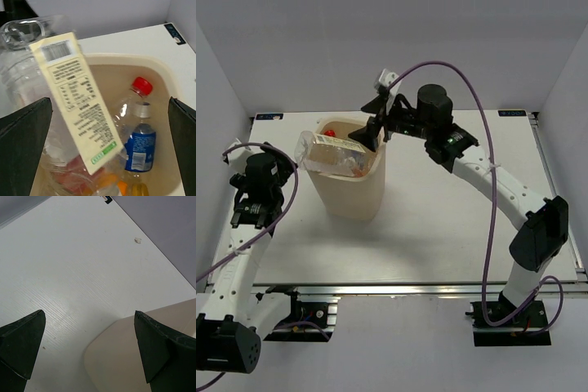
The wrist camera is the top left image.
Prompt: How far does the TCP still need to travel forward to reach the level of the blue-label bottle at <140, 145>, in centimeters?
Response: 6.0 cm

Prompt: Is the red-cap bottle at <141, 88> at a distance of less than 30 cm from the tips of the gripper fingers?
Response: yep

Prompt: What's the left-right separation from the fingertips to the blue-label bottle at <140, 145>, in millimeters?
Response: right: 41 mm

